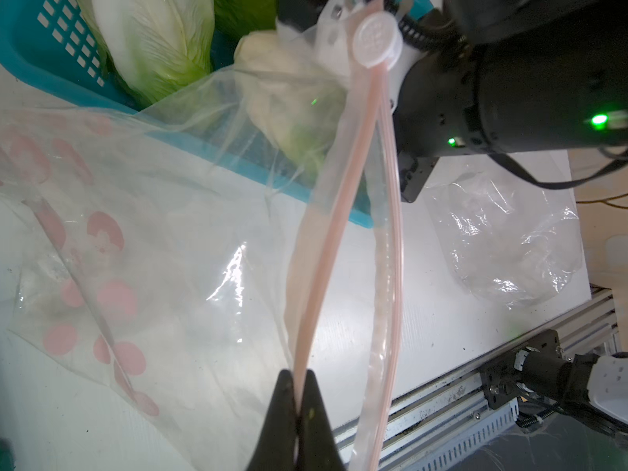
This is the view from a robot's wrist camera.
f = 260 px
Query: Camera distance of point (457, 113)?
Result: 16.0 cm.
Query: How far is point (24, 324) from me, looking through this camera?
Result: 24.0 cm.
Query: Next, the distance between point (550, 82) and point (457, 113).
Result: 4.2 cm.
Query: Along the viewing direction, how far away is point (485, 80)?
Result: 14.6 cm.
